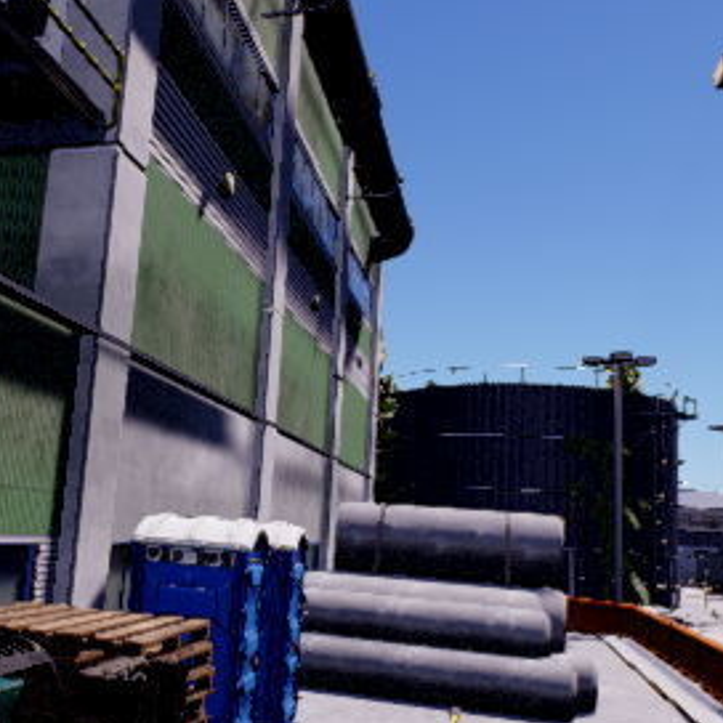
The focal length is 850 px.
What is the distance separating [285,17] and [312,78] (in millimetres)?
3204

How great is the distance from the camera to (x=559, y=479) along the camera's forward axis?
167ft

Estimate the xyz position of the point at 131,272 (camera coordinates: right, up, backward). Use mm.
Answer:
(-3090, 1178, -10963)

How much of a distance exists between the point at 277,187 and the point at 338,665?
10.1m

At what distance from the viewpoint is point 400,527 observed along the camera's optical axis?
22.2 metres

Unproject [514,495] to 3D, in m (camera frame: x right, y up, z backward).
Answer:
(8.32, -7.74, -50.73)

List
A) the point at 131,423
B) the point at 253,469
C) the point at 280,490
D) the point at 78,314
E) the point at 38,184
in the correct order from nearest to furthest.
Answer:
the point at 78,314
the point at 38,184
the point at 131,423
the point at 253,469
the point at 280,490

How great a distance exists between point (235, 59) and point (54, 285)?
804 centimetres

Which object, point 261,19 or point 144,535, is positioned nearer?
point 144,535

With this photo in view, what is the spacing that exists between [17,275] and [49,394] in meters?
2.21

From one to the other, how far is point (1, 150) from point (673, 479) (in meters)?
51.2

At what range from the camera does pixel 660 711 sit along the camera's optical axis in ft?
57.6

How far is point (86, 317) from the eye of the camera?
10.1 metres

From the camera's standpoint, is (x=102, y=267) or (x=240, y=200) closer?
(x=102, y=267)

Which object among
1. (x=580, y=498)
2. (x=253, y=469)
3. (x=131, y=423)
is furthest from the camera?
(x=580, y=498)

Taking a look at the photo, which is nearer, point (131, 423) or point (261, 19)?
point (131, 423)

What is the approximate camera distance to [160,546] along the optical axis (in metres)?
10.4

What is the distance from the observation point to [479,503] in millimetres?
51201

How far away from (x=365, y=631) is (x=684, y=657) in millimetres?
9699

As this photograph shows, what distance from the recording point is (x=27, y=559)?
9.03m

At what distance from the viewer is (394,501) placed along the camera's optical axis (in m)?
51.7

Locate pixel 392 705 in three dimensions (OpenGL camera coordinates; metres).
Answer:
(0.44, -6.07, -15.15)

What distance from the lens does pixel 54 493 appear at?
30.9 feet
